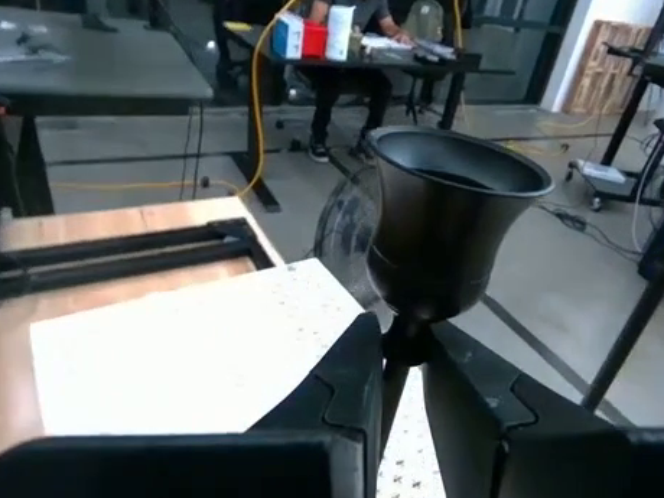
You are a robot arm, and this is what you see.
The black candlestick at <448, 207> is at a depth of 8 cm.
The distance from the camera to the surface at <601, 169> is 333 cm.
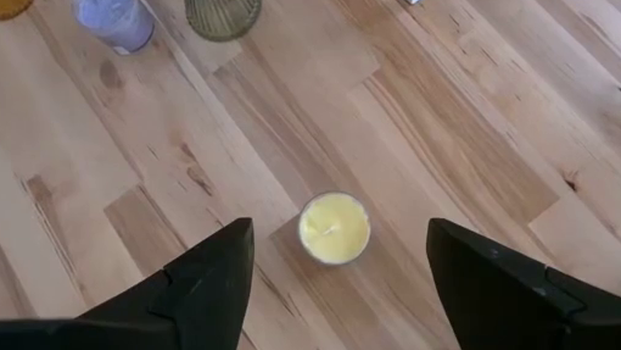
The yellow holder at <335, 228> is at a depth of 28 cm.
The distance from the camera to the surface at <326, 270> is 31 cm.
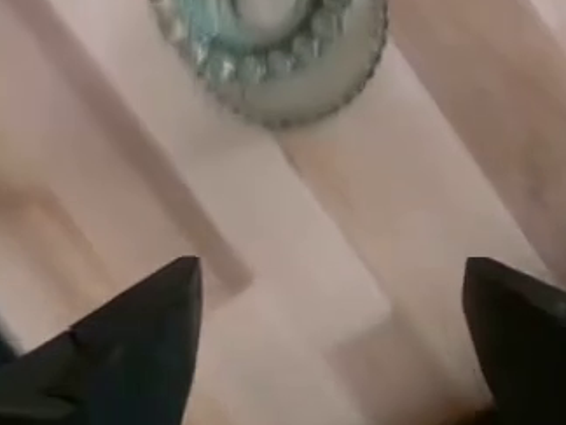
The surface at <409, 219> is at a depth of 20 cm.
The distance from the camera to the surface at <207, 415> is 23 cm.
